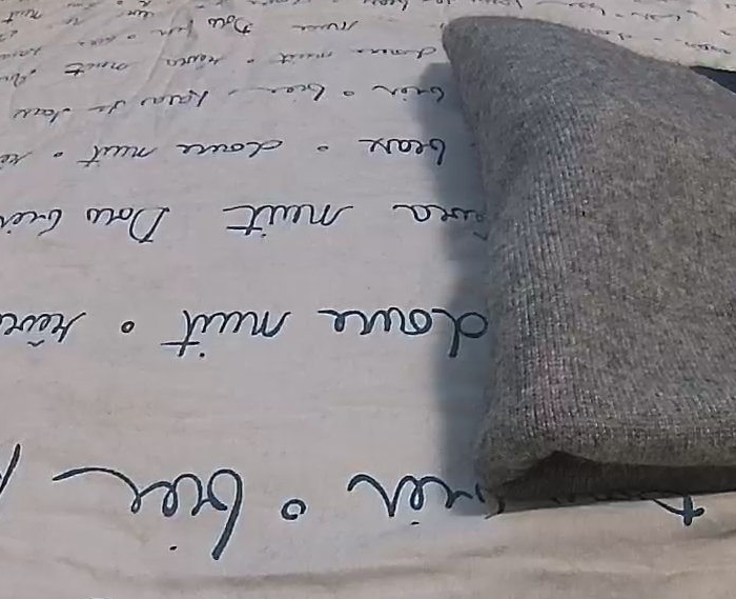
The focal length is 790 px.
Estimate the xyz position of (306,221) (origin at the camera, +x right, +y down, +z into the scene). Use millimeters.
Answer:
(-22, -28, 278)

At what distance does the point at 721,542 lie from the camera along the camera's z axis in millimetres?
153

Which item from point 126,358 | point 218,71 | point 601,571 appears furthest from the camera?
point 218,71

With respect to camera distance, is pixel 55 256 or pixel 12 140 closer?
pixel 55 256

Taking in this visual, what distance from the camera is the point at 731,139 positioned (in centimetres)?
23.8

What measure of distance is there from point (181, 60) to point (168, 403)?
1.017 ft

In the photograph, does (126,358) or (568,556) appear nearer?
(568,556)

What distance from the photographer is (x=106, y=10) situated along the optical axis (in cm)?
58.1

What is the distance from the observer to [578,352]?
0.164 meters

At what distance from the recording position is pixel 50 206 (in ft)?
0.984

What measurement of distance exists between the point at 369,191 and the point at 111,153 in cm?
12.8

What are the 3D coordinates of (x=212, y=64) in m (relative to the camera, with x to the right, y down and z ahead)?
(-0.090, -0.139, 0.441)

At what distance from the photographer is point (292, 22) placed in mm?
503

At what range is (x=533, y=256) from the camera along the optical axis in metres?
0.183

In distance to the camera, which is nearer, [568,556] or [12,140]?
[568,556]

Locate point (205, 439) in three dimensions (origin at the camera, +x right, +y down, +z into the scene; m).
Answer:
(-0.040, 0.034, 0.189)

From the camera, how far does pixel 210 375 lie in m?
0.210

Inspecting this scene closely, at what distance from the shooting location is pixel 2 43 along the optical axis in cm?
54.2

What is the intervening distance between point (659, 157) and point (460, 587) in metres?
0.138

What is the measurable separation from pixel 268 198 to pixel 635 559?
0.194 m

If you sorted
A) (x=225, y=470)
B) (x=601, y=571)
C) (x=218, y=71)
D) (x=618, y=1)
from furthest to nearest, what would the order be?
(x=618, y=1) → (x=218, y=71) → (x=225, y=470) → (x=601, y=571)

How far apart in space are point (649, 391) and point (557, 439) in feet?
0.083
